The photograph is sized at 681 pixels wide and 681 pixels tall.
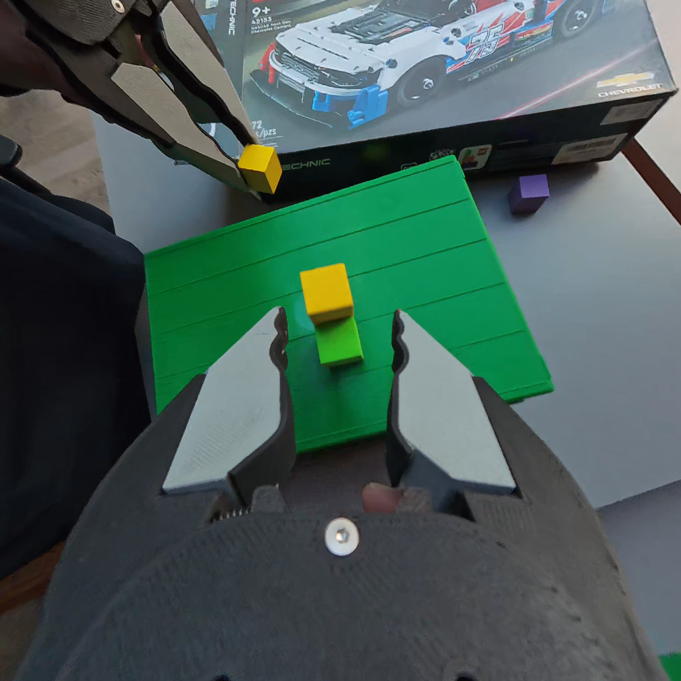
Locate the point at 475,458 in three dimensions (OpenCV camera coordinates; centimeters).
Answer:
(3.2, 2.8, 6.8)

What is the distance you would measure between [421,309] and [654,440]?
0.811ft

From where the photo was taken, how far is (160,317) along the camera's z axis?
22.4 centimetres

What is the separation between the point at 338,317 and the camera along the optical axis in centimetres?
16.4

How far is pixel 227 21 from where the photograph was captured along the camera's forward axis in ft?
1.074

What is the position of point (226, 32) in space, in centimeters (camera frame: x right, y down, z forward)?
(-12.9, -35.0, 32.4)

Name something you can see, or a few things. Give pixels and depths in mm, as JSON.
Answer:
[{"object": "dark sleeve", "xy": [55, 331], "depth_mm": 250}, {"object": "board", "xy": [424, 258], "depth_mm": 203}, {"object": "purple cube", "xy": [529, 193], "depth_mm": 284}, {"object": "light green cube", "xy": [339, 344], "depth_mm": 166}, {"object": "large toy car box", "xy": [424, 73], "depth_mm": 279}]

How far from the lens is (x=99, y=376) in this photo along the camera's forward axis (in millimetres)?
276

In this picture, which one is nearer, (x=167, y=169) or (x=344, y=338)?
(x=344, y=338)

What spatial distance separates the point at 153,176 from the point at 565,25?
0.487 m

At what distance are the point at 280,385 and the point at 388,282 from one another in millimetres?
137

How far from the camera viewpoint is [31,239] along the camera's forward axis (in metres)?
0.252

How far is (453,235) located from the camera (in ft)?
0.669

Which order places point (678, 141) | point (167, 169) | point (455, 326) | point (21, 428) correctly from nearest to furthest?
point (455, 326), point (21, 428), point (678, 141), point (167, 169)

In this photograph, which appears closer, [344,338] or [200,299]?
[344,338]

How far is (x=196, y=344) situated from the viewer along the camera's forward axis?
213 millimetres

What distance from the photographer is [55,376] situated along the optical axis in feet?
0.789
